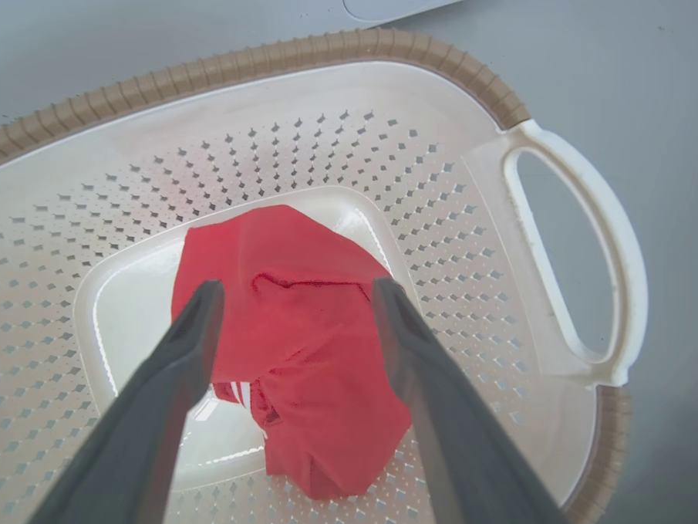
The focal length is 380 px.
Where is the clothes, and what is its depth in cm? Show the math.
Pixel: (309, 363)
Edges: (267, 207), (310, 497)
Size in pixels = sqrt((310 - 267)^2 + (497 - 207)^2) = 293 px
Physical size: about 18.1 cm
Distance from the camera = focal length * physical size / size in pixels = 380 * 18.1 / 293 = 23.5 cm
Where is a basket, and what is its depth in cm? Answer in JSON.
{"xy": [186, 77], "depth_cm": 15.3}
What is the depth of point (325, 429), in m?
0.216
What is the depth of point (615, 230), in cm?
15.8
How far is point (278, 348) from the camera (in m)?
0.209
